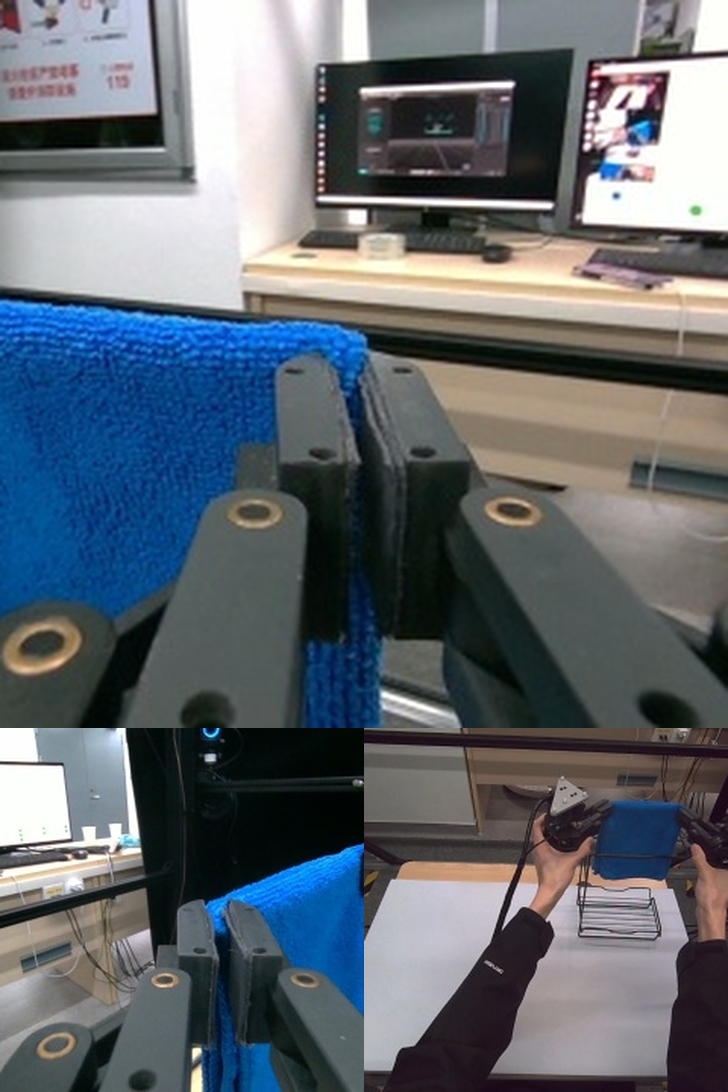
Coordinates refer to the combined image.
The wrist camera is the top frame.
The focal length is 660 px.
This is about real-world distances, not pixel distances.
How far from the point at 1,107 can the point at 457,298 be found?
114.6 cm

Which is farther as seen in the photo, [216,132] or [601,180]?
[601,180]

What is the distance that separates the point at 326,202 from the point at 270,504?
1.760 metres

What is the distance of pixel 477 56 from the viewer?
1.542m

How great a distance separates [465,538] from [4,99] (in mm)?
1737

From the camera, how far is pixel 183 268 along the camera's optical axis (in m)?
1.456

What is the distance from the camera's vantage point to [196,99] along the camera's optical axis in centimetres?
132.0

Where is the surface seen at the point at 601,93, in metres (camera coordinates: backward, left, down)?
(-1.457, -0.496, -0.574)

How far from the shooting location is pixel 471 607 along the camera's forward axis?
7.2 cm

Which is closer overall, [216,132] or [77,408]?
[77,408]

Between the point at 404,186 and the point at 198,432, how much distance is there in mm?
1634

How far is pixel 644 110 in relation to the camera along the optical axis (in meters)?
1.433

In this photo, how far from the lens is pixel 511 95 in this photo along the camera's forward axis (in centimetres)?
154.6

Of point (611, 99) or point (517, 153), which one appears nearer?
point (611, 99)

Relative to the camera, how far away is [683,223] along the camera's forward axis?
4.822 feet

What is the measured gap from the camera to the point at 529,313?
124.6cm

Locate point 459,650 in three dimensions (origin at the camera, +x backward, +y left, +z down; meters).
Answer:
(-0.074, -0.010, 0.032)
